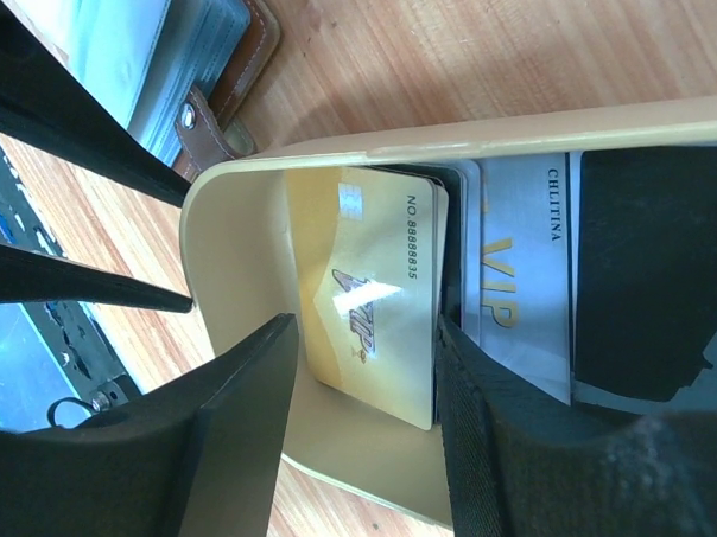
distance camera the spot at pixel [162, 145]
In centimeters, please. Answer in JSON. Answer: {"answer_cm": 20.0}
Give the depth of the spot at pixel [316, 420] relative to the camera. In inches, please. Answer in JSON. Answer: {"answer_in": 7.2}
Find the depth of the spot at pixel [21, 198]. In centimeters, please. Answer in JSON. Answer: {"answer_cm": 34.3}
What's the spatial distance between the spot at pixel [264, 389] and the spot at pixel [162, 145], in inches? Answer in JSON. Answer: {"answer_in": 5.0}
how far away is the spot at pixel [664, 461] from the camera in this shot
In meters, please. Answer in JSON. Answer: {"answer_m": 0.032}
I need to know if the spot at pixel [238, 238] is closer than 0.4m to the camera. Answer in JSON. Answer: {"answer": true}
